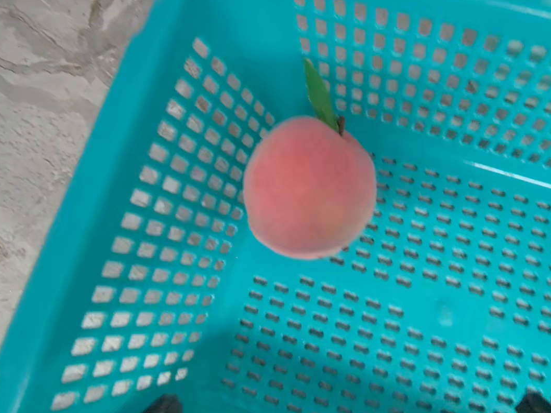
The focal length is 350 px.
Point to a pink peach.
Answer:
(309, 188)

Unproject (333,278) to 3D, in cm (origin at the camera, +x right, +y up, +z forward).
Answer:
(3.9, -4.4, 22.3)

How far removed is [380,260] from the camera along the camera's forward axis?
0.222 metres

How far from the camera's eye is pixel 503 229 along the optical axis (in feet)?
0.649

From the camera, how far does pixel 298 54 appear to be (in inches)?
7.97

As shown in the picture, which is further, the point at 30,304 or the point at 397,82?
the point at 397,82

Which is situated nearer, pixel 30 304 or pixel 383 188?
pixel 30 304

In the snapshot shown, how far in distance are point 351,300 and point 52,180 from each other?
9.20 inches

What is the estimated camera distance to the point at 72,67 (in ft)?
1.034

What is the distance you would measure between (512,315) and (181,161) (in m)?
0.210

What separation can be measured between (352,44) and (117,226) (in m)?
0.138

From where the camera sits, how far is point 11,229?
0.299 metres

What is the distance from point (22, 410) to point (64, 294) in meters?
0.041

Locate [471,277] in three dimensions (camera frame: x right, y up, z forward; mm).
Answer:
(124, -42, 199)

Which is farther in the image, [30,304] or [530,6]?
[30,304]

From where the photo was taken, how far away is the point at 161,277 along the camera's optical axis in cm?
19.9

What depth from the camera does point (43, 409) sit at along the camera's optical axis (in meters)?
0.157

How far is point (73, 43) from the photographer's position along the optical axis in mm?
320
